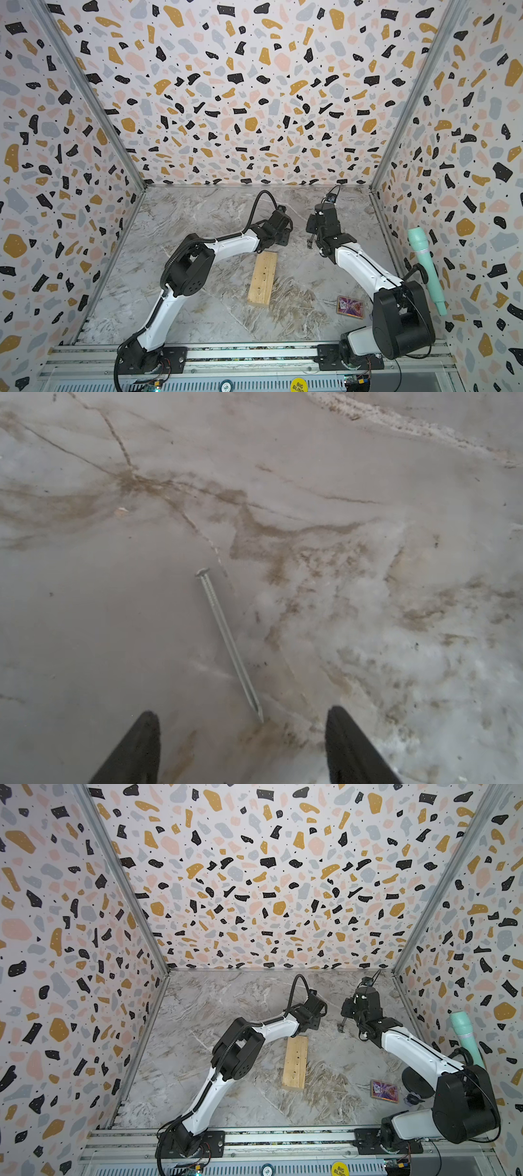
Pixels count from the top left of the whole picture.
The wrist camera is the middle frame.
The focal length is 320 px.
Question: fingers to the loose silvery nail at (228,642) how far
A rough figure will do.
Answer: 4 cm.

